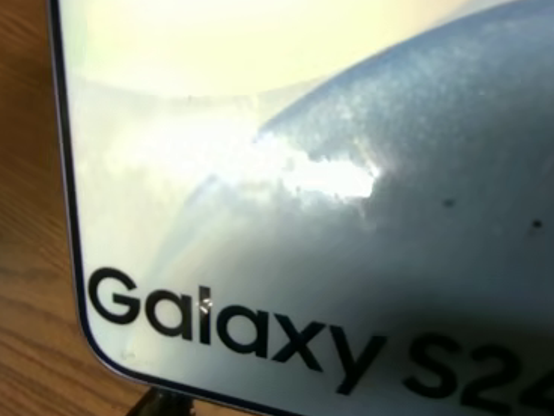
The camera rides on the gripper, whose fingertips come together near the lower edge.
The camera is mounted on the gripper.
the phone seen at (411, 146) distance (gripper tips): 0.064 meters
